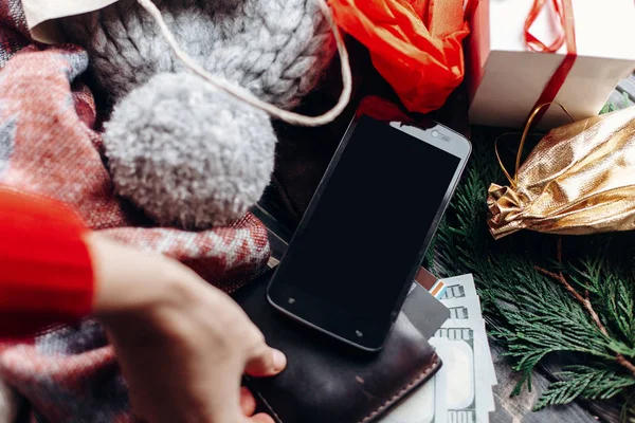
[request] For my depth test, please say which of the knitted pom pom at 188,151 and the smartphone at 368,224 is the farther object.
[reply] The smartphone
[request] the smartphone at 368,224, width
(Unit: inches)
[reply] 3.0 in
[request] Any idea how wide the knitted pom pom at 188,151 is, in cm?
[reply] 9.0 cm
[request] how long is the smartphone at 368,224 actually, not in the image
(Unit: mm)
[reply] 142 mm
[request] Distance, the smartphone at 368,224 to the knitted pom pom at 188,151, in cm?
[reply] 13.6 cm
